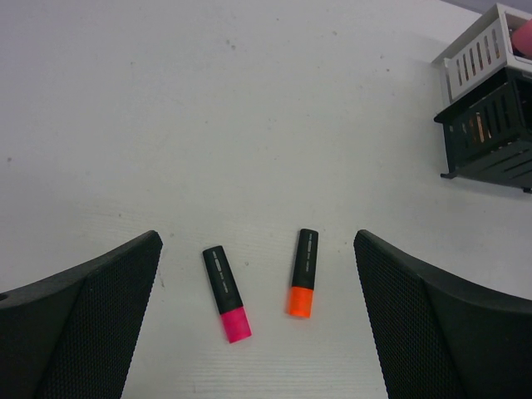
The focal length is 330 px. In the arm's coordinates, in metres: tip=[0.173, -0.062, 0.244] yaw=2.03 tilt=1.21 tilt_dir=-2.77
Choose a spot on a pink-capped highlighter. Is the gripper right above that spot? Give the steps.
Pink-capped highlighter: pixel (228, 298)
Spot straight below the gripper: (211, 295)
Error right in the image ≈ 0.017 m
Error up in the image ≈ -0.004 m
Image right, in the arm's axes = (cos(yaw), sin(yaw)) = (cos(2.03), sin(2.03)) = (-0.443, 0.896)
Image up, in the arm's axes = (-sin(yaw), cos(yaw)) = (-0.896, -0.443)
Move = error right × image right + error up × image up = 0.017 × (-0.443, 0.896) + (-0.004) × (-0.896, -0.443) = (-0.004, 0.017) m
New position = tip + move = (0.173, -0.062) + (-0.004, 0.017) = (0.169, -0.045) m
Length of the move = √((-0.004)² + 0.017²) = 0.017 m
Lined up (within 0.02 m)? 0.017 < 0.02, so yes
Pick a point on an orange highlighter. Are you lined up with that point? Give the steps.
Orange highlighter: pixel (302, 290)
Spot straight below the gripper: (211, 295)
Error right in the image ≈ 0.102 m
Error up in the image ≈ 0.008 m
Image right, in the arm's axes = (cos(yaw), sin(yaw)) = (cos(2.03), sin(2.03)) = (-0.443, 0.896)
Image up, in the arm's axes = (-sin(yaw), cos(yaw)) = (-0.896, -0.443)
Move = error right × image right + error up × image up = 0.102 × (-0.443, 0.896) + 0.008 × (-0.896, -0.443) = (-0.052, 0.088) m
New position = tip + move = (0.173, -0.062) + (-0.052, 0.088) = (0.121, 0.026) m
Length of the move = √((-0.052)² + 0.088²) = 0.102 m
Lined up (within 0.02 m)? 0.102 ≥ 0.02, so no
